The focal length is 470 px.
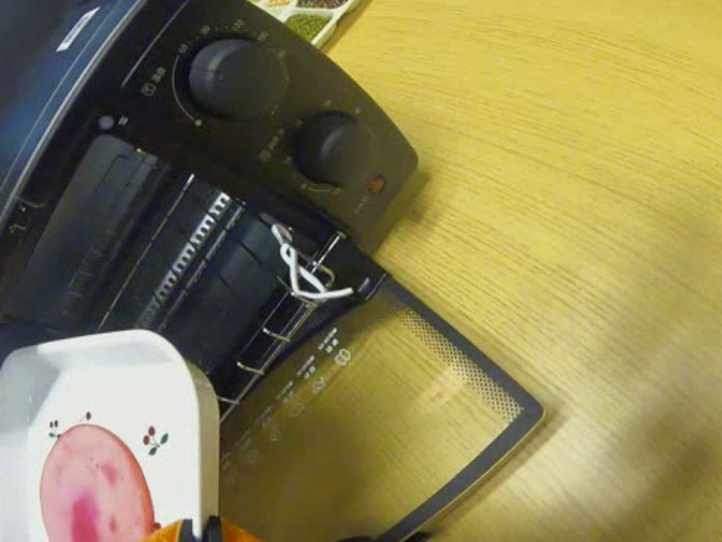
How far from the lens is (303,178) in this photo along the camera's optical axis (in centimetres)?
21.1

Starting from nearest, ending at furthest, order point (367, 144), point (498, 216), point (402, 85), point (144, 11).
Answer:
point (144, 11), point (367, 144), point (498, 216), point (402, 85)

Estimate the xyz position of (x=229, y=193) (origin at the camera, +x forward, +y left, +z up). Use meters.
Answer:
(0.200, 0.056, 0.040)

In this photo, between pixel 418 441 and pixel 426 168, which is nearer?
pixel 418 441

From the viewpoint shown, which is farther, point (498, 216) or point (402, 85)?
point (402, 85)

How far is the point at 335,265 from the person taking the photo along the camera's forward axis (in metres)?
0.23

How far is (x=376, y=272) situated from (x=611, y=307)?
0.12 meters

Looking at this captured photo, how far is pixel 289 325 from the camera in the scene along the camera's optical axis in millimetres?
224

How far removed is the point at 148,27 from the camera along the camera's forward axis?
13.5cm

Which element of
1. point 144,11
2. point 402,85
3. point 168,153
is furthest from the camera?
point 402,85

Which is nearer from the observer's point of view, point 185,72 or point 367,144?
point 185,72

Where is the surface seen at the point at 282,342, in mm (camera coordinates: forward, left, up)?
(226, 38, -40)

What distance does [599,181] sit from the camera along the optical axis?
9.17 inches

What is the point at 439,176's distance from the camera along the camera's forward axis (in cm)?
28.4

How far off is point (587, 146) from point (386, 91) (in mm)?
160

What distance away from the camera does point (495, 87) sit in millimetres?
290

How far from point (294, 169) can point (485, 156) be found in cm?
13.0

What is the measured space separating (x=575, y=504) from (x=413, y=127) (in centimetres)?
26.9

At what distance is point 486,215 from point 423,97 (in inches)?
4.73

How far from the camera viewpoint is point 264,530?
22.3cm

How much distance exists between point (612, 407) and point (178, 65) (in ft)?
0.78

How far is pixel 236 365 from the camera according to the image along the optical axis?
0.23 meters

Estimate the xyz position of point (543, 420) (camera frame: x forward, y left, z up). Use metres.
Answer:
(0.198, -0.090, -0.073)
